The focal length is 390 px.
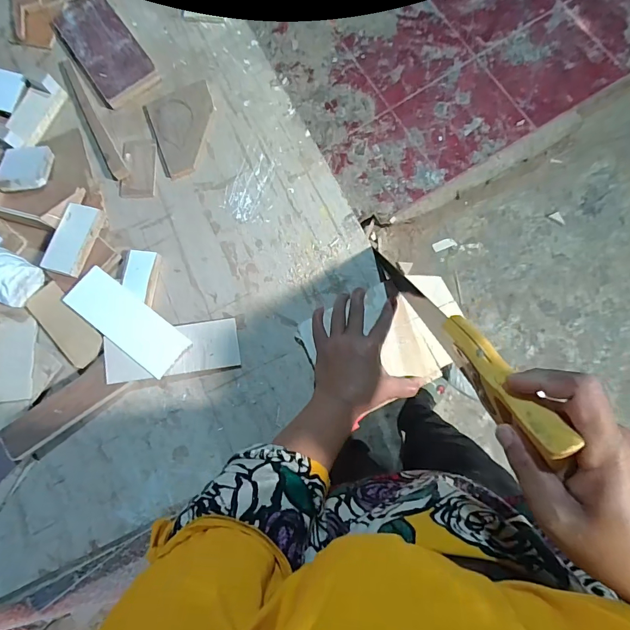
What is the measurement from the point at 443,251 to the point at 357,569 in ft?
3.690

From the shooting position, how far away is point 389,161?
117.0cm

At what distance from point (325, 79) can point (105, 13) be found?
2.531ft

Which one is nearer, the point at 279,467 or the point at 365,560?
the point at 365,560

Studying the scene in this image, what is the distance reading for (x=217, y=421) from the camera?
0.504 meters

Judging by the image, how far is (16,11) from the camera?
619 millimetres

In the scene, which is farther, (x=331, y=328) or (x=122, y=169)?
(x=122, y=169)

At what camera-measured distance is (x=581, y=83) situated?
3.720 ft

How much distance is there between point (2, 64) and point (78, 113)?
19.9 cm

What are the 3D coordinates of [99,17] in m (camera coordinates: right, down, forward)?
(-0.338, -0.466, 0.604)

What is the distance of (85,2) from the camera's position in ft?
1.997

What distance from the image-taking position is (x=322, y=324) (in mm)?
499

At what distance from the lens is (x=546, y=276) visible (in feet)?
3.890

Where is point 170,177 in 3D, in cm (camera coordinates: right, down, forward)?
(-21.4, -20.1, 56.6)

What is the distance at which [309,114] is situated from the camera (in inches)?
48.04

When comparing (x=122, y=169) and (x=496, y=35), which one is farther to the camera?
(x=496, y=35)

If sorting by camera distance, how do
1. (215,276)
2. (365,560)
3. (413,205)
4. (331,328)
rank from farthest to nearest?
(413,205), (215,276), (331,328), (365,560)

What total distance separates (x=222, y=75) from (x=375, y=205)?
641 millimetres

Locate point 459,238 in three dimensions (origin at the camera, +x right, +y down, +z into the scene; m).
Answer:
(0.451, -0.237, 1.235)

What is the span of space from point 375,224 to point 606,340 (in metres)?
0.734

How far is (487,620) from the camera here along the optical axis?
183mm

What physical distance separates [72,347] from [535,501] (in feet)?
1.801

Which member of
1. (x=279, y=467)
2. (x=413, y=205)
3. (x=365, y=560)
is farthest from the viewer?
(x=413, y=205)
